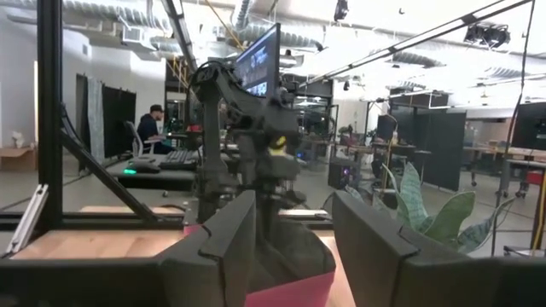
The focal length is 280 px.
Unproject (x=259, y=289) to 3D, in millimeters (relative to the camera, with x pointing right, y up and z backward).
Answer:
(-14, -190, -385)

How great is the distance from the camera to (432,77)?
16.823 feet

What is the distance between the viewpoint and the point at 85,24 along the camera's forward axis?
4240 millimetres

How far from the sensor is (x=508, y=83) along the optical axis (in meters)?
4.77

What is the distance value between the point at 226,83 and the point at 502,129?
5699 mm

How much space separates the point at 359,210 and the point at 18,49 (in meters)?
6.08

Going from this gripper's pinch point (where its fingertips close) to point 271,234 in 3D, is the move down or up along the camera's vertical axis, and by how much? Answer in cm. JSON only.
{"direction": "down", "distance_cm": 11.3}

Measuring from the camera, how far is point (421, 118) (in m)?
4.91

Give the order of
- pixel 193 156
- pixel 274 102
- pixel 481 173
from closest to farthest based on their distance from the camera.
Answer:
pixel 274 102 → pixel 193 156 → pixel 481 173

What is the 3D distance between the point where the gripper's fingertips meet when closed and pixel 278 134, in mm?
346

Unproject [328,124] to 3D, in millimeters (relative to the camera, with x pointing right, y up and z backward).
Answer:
(1156, 609, -5469)

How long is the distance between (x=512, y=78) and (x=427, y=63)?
57.26 inches

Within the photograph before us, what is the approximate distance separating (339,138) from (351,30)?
196.3cm

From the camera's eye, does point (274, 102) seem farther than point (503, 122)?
No

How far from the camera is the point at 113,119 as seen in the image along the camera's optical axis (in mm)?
5294

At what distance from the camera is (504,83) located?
15.682 ft

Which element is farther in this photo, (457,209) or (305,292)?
(305,292)

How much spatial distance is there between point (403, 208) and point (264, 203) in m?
0.21

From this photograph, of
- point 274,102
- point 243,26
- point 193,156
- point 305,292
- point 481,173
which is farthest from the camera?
point 481,173

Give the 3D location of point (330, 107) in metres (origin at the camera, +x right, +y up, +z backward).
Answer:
(1.204, 0.947, -5.452)

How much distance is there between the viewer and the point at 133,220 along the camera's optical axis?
2.276 feet

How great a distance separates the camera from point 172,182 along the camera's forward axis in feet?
3.41

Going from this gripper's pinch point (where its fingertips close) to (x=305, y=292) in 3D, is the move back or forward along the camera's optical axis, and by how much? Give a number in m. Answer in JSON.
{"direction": "forward", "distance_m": 0.292}

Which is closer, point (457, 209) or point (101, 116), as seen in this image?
point (457, 209)

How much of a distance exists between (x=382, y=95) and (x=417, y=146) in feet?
3.83

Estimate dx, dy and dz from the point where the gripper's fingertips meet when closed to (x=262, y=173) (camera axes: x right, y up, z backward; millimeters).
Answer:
(-23, -13, -355)

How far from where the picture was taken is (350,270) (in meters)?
0.09
